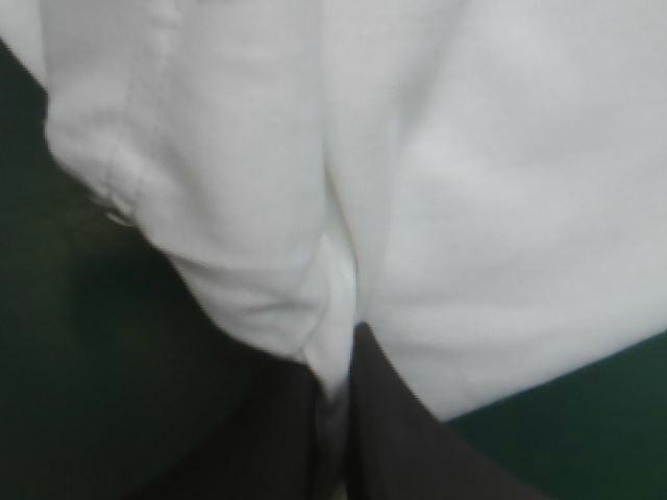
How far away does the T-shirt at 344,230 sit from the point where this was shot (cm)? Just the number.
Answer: 10.2
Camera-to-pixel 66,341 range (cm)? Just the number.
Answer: 10.7
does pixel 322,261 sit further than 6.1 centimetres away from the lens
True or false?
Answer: True
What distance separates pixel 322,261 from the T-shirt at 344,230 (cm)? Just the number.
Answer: 0.8
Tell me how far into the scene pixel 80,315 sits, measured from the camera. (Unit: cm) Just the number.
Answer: 10.6
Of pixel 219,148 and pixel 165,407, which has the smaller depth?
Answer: pixel 219,148
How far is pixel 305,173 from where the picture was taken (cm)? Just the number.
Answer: 9.5
